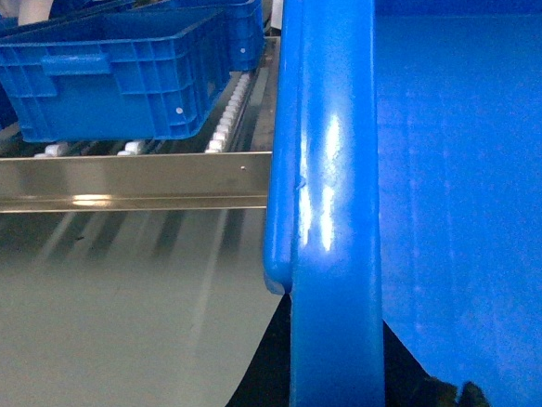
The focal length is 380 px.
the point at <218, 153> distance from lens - 54.9 centimeters
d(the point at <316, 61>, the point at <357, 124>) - 1.7 centimeters
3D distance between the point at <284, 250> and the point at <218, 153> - 48.9 centimeters
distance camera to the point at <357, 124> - 7.4 centimeters
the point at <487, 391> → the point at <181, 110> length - 59.6 centimeters
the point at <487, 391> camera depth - 19.4 centimeters
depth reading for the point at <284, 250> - 7.3 centimeters
